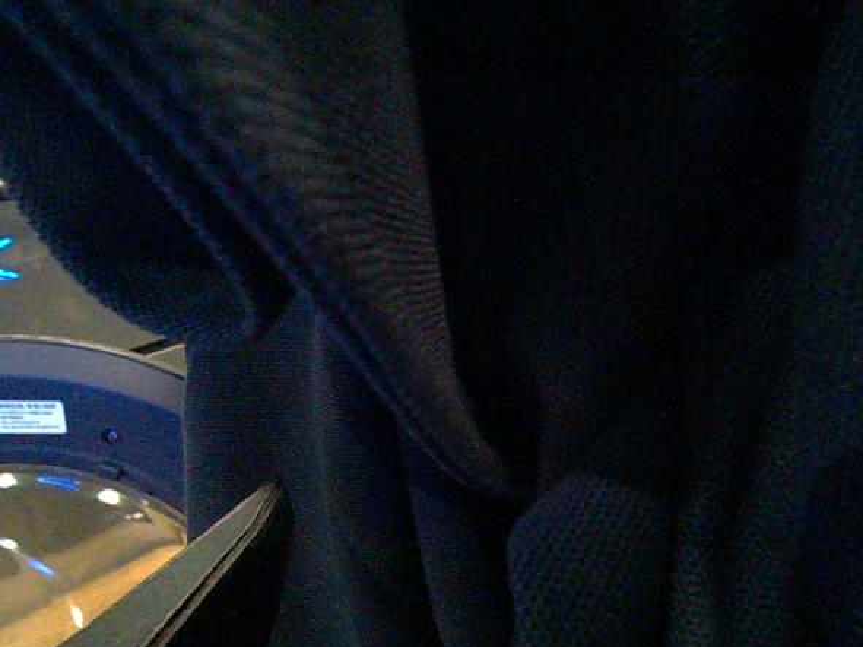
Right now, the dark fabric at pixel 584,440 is 2.7 cm from the gripper tips.
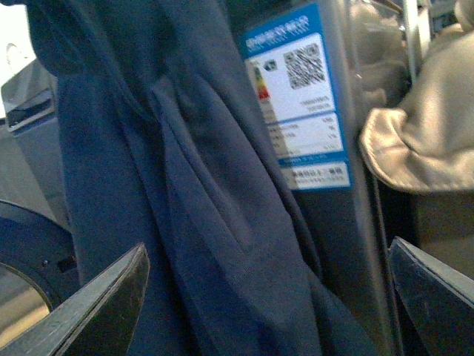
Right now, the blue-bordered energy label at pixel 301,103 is 15.2 cm from the gripper tips.
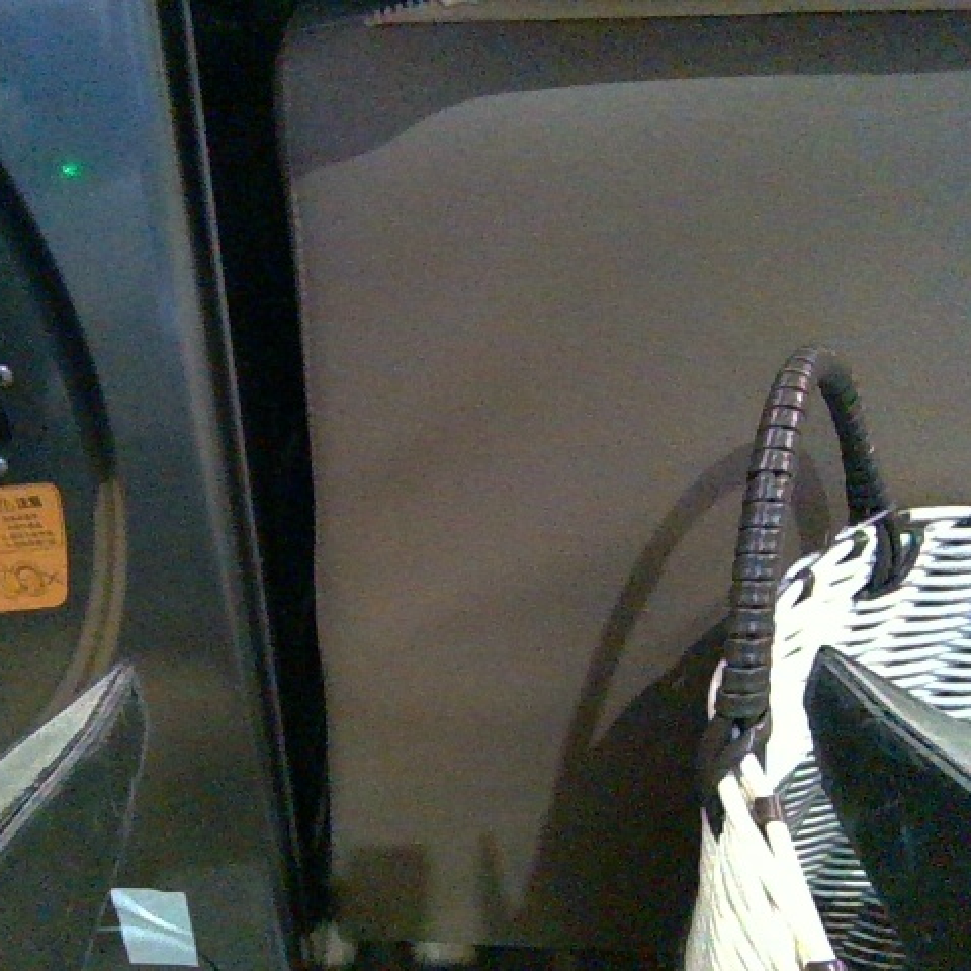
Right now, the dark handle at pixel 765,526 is 13.3 cm from the gripper tips.
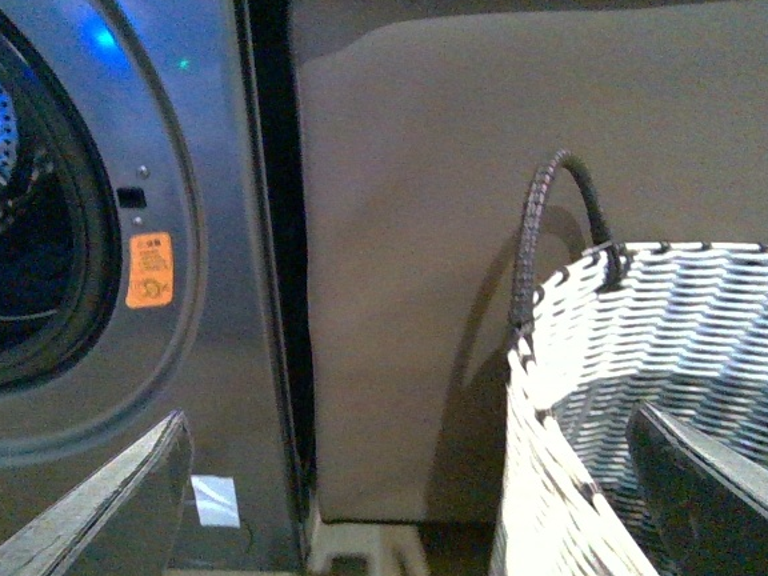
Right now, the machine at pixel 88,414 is 39.6 cm from the gripper tips.
